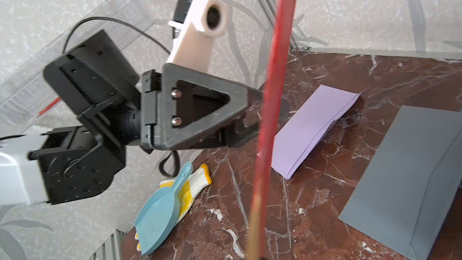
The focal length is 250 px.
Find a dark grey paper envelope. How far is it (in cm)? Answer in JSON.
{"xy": [399, 204], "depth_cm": 34.2}
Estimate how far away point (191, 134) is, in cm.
19.3
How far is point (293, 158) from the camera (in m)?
0.499
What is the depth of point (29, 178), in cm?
24.1
